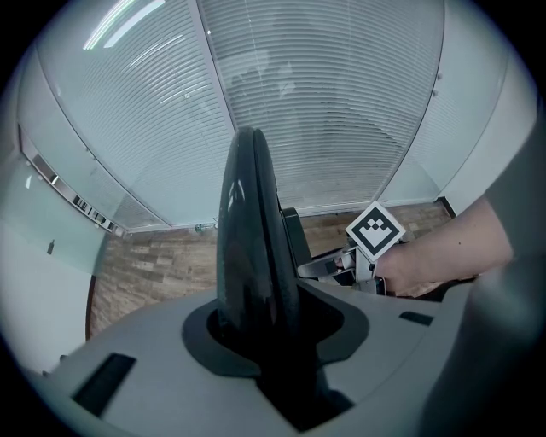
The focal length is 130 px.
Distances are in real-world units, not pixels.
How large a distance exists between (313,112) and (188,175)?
85.2 centimetres

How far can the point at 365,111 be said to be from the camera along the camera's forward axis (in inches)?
18.29

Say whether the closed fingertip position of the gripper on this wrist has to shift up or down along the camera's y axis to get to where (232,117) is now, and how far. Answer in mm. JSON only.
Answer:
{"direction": "up", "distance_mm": 518}

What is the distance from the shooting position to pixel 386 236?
147 mm

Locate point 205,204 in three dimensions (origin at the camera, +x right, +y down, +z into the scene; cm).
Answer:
(-58.6, -11.2, 103.7)

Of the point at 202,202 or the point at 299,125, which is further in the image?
the point at 202,202

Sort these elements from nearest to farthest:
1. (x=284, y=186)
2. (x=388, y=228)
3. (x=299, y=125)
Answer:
1. (x=388, y=228)
2. (x=299, y=125)
3. (x=284, y=186)

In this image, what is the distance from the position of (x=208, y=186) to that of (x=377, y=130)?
116.3 centimetres

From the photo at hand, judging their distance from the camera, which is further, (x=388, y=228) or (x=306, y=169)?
(x=306, y=169)

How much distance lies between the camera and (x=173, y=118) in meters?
0.455

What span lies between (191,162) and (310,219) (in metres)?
1.061

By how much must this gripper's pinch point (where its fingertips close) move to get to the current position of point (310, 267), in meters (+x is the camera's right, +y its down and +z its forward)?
(0.060, 0.037, 0.108)

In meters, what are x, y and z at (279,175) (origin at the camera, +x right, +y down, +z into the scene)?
(0.042, -0.282, 0.840)

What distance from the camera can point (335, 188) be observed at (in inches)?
37.71

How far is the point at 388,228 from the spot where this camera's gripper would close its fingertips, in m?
0.164

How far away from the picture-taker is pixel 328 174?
2.758 ft

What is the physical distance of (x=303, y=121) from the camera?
548 millimetres

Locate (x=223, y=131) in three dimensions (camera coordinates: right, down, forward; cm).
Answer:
(-25.6, -43.9, 56.7)

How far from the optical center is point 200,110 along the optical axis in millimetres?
457

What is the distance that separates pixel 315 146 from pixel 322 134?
79mm

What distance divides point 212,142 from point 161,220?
1182 mm

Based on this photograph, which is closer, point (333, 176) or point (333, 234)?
point (333, 176)

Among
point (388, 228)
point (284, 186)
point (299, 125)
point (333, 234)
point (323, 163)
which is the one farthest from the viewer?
point (333, 234)

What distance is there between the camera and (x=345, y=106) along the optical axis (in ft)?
1.516

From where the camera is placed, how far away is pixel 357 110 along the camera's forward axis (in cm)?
47.1

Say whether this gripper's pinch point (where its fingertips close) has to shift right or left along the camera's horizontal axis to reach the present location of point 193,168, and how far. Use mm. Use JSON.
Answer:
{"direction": "left", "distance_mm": 528}

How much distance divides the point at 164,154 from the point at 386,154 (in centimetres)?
145.6
